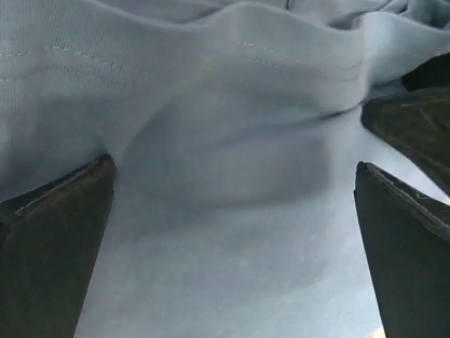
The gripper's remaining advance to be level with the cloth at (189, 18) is 32 millimeters.
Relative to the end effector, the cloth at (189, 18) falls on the left.
